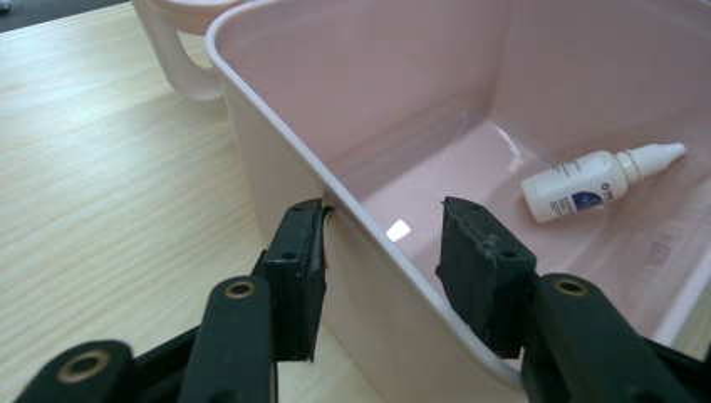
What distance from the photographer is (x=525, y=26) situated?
24.3cm

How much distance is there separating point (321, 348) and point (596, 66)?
0.23 meters

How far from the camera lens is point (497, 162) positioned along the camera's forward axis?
273 mm

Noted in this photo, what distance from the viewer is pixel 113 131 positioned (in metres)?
0.26

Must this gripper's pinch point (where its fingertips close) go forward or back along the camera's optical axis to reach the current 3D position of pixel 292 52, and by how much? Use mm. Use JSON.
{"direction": "forward", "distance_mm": 70}

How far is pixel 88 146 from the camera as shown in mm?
252

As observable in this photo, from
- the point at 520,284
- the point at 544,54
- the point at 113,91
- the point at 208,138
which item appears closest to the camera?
the point at 520,284

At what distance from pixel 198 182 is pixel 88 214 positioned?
2.61 inches

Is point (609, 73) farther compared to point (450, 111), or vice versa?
point (450, 111)

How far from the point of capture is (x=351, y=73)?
21.5 centimetres

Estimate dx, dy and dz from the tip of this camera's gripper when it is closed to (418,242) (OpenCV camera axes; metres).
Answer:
(0.030, 0.018, 0.114)

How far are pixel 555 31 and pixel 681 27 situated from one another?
0.204 feet

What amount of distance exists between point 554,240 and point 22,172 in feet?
1.15

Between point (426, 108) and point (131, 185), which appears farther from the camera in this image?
point (426, 108)

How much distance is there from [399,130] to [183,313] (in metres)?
0.18

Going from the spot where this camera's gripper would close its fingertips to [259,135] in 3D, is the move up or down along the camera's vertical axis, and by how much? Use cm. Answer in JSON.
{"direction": "up", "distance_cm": 3.0}

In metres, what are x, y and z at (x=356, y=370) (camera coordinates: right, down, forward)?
(0.000, 0.084, 0.182)

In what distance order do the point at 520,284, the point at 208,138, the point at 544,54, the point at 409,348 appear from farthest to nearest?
the point at 208,138 > the point at 544,54 > the point at 409,348 > the point at 520,284

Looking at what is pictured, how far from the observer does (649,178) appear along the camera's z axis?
0.734ft

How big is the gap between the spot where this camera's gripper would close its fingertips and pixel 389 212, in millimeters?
125

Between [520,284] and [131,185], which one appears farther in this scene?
[131,185]

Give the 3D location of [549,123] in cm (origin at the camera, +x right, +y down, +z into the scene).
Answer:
(14.1, -5.7, 26.3)

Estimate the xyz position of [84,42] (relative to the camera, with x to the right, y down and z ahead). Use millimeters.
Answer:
(-240, -141, 319)

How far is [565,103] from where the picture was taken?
0.810 ft

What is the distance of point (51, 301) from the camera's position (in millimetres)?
190

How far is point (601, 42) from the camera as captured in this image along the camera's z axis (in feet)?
0.70

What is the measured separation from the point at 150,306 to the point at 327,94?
0.15m
